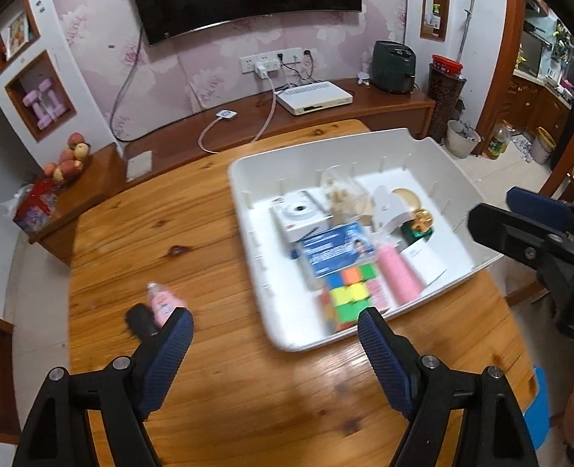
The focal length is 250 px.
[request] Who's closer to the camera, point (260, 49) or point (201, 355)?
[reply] Point (201, 355)
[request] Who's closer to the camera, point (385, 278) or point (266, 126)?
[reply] Point (385, 278)
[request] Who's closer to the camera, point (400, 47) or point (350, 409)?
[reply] Point (350, 409)
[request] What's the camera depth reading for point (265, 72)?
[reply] Approximately 105.0 cm
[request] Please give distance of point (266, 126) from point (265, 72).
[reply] Approximately 33.4 cm
